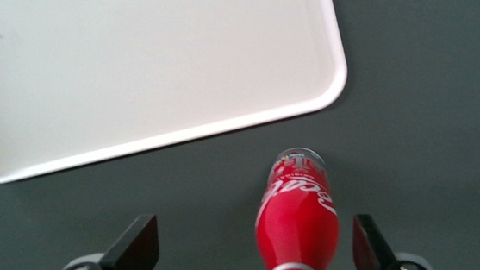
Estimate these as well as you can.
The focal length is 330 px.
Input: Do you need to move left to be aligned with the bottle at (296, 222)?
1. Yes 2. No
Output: 2
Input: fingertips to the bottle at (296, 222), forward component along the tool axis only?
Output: 1.7cm
